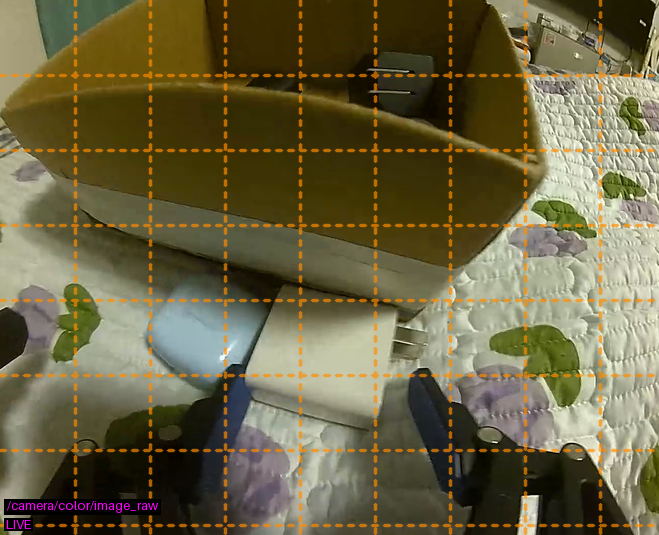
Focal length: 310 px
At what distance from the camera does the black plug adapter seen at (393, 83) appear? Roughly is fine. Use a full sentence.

The range from the camera to the black plug adapter seen at (393, 83) is 0.14 meters.

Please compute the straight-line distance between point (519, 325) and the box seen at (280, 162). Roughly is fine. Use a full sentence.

As the crow flies, point (519, 325) to the box seen at (280, 162) is 0.12 meters.

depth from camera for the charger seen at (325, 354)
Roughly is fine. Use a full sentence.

Seen from the camera, the charger seen at (325, 354) lies at a depth of 0.11 meters.

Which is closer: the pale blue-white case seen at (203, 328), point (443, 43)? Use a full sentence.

Looking at the pale blue-white case seen at (203, 328) and point (443, 43), the camera sits closer to the pale blue-white case seen at (203, 328).

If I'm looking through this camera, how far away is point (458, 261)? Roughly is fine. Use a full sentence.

Point (458, 261) lies at roughly 0.08 meters from the camera.

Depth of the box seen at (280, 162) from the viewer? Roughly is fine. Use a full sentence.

Along the camera's viewing axis, the box seen at (280, 162) is 0.07 meters out.

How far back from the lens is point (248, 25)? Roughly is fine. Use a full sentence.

The camera is separated from point (248, 25) by 0.19 meters.

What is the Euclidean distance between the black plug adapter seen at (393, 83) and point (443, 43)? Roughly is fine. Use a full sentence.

The distance from the black plug adapter seen at (393, 83) to point (443, 43) is 0.08 meters.

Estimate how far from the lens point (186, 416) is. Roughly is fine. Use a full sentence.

Point (186, 416) sits 0.08 meters from the camera.

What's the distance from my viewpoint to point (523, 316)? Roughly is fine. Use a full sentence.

Point (523, 316) sits 0.12 meters from the camera.

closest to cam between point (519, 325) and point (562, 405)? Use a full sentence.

When point (519, 325) and point (562, 405) are compared by distance to the camera, the closer is point (562, 405).

